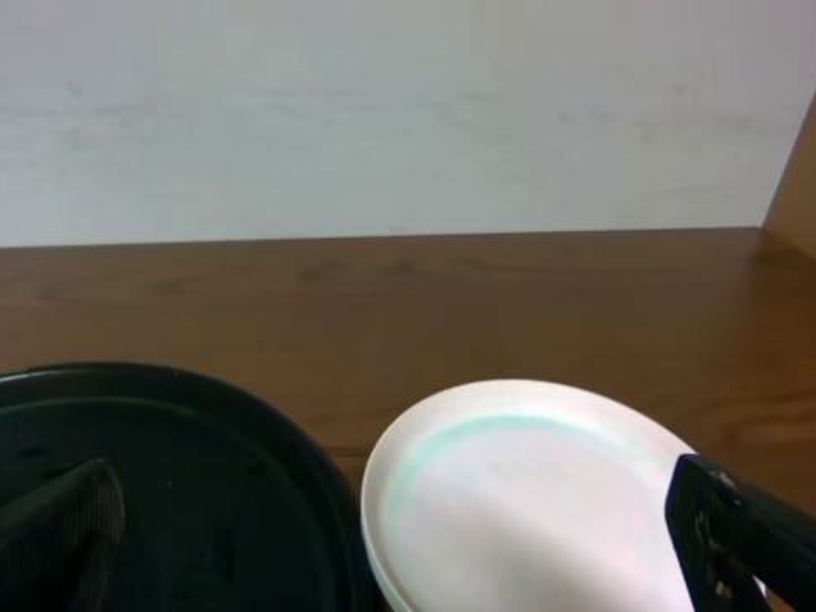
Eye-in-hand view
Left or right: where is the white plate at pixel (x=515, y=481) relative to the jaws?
Right, as far as I can tell.
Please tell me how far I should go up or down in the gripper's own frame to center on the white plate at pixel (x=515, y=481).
You'd move 15.3 centimetres down.
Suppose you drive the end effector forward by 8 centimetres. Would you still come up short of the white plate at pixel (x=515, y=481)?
Yes.
